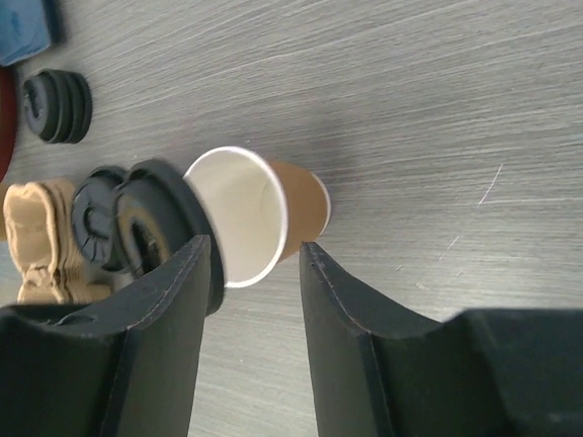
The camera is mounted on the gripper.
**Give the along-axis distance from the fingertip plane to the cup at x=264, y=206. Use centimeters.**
13

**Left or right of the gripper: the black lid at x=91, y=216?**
left

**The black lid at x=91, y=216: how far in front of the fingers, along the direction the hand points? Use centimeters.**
11

